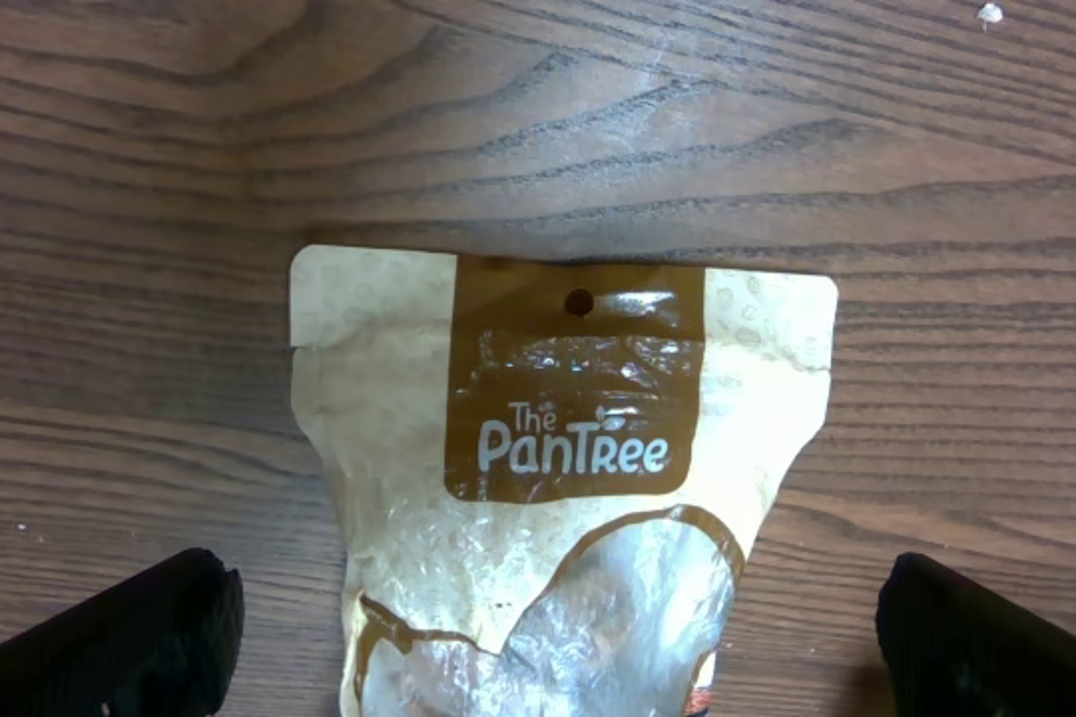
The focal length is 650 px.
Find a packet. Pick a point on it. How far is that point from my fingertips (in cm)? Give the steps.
Where the fingertips would meet: pixel (532, 588), depth ≈ 9.5 cm
Packet: pixel (560, 415), depth ≈ 17.3 cm
Ahead = object depth - fingertip depth = 17.3 - 9.5 = 7.8 cm
Right of the fingertips ≈ 0.7 cm
Down from the fingertips ≈ -1.9 cm
Straight-line distance = √(ahead² + right² + down²) = √(7.8² + 0.7² + (-1.9)²) = 8.1 cm
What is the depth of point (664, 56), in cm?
17.3
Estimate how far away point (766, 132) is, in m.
0.18
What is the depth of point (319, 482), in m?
0.20
